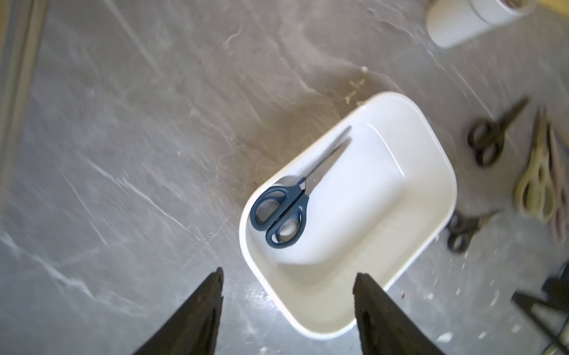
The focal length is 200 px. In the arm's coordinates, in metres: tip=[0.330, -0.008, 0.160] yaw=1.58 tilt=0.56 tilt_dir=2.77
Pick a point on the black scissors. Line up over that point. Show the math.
Black scissors: pixel (463, 227)
Spot straight below the gripper: (259, 225)
Error right in the image ≈ 0.316 m
Error up in the image ≈ -0.021 m
Image right, in the arm's axes = (cos(yaw), sin(yaw)) = (cos(1.58), sin(1.58)) = (-0.009, 1.000)
Image up, in the arm's axes = (-sin(yaw), cos(yaw)) = (-1.000, -0.009)
Move = error right × image right + error up × image up = 0.316 × (-0.009, 1.000) + (-0.021) × (-1.000, -0.009) = (0.018, 0.316) m
New position = tip + move = (0.330, -0.008) + (0.018, 0.316) = (0.348, 0.308) m
Distance to move = √(0.018² + 0.316²) = 0.317 m
Lined up to begin with (within 0.02 m)? 0.317 ≥ 0.02, so no
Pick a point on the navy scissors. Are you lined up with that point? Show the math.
Navy scissors: pixel (285, 219)
Spot straight below the gripper: (259, 225)
Error right in the image ≈ 0.030 m
Error up in the image ≈ 0.005 m
Image right, in the arm's axes = (cos(yaw), sin(yaw)) = (cos(1.58), sin(1.58)) = (-0.009, 1.000)
Image up, in the arm's axes = (-sin(yaw), cos(yaw)) = (-1.000, -0.009)
Move = error right × image right + error up × image up = 0.030 × (-0.009, 1.000) + 0.005 × (-1.000, -0.009) = (-0.005, 0.030) m
New position = tip + move = (0.330, -0.008) + (-0.005, 0.030) = (0.325, 0.022) m
Distance to move = √((-0.005)² + 0.030²) = 0.030 m
Lined up (within 0.02 m)? 0.030 ≥ 0.02, so no
